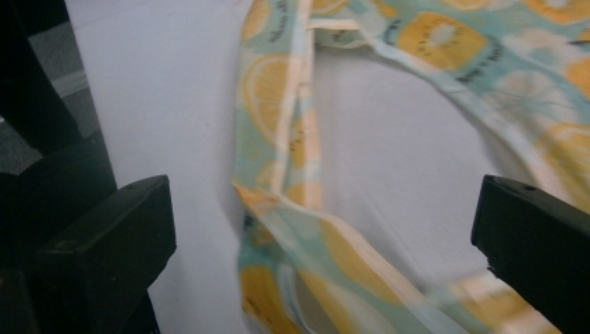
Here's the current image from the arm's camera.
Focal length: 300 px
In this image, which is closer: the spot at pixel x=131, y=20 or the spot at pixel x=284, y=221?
the spot at pixel x=284, y=221

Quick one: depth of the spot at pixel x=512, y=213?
approx. 7.5 centimeters

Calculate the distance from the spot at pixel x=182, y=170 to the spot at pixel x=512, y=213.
approx. 14.2 centimeters

